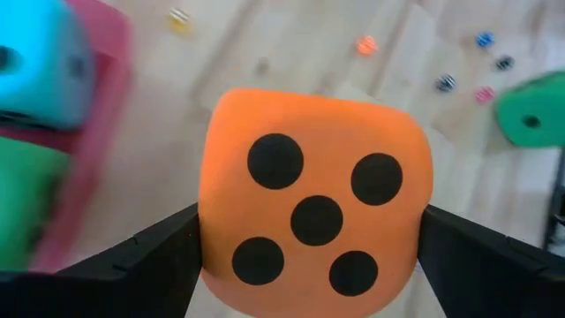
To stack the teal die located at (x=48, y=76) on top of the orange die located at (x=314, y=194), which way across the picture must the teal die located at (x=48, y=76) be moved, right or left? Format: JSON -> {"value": "right"}
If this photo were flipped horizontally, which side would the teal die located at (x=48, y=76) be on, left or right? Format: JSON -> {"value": "right"}
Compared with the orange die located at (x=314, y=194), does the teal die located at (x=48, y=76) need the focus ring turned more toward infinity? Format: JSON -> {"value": "yes"}
